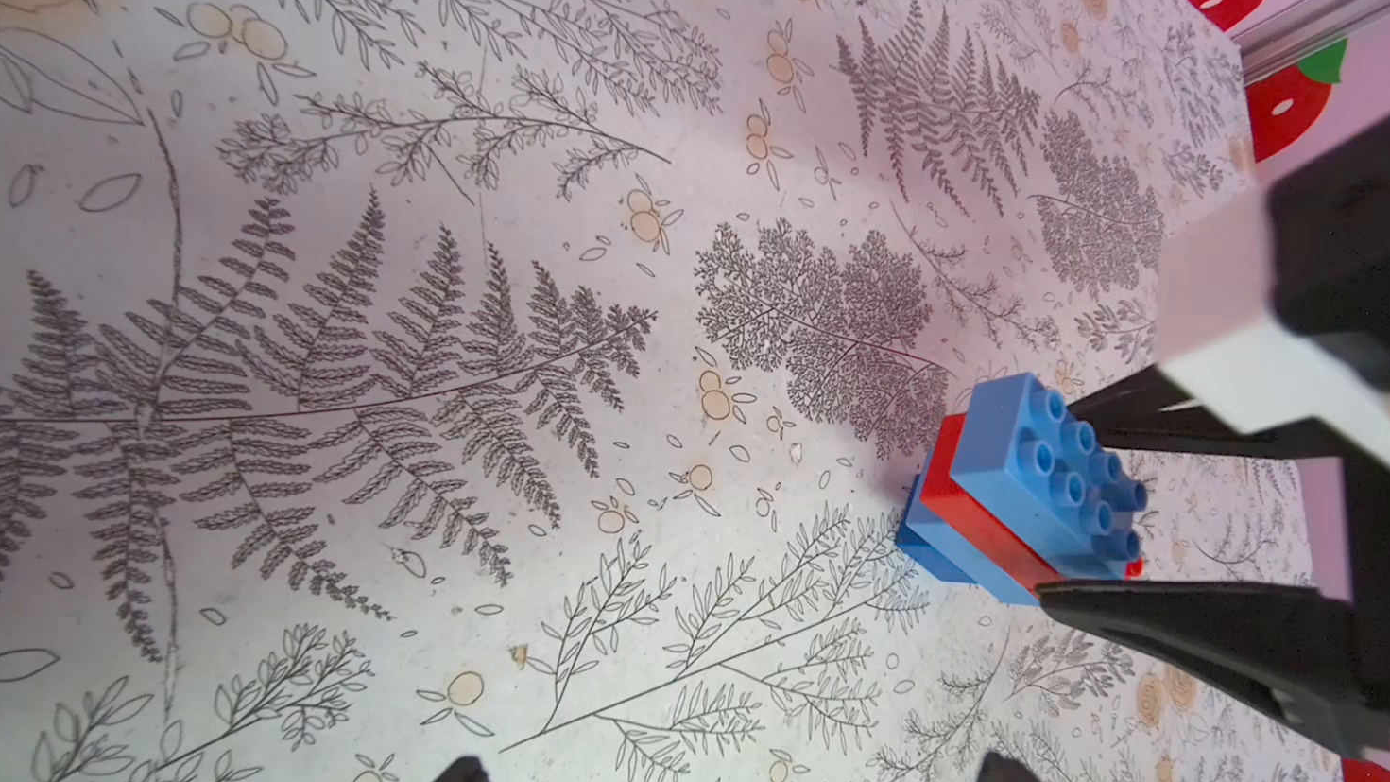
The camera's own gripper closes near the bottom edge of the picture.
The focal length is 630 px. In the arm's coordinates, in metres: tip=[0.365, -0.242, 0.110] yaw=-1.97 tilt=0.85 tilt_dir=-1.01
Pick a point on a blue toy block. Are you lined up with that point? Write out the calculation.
Blue toy block: at (1036, 471)
Spot straight below the gripper: (548, 677)
Offset right in the image ≈ 0.112 m
Offset up in the image ≈ 0.051 m
Image right, in the arm's axes = (cos(yaw), sin(yaw)) = (cos(-1.97), sin(-1.97)) = (-0.389, -0.921)
Image up, in the arm's axes = (-sin(yaw), cos(yaw)) = (0.921, -0.389)
Move = offset right * image right + offset up * image up = 0.112 * (-0.389, -0.921) + 0.051 * (0.921, -0.389) = (0.003, -0.123) m
New position = tip + move = (0.365, -0.242) + (0.003, -0.123) = (0.368, -0.365) m
Distance to move = sqrt(0.003^2 + (-0.123)^2) = 0.123 m
Lined up (within 0.02 m)? 0.123 >= 0.02, so no
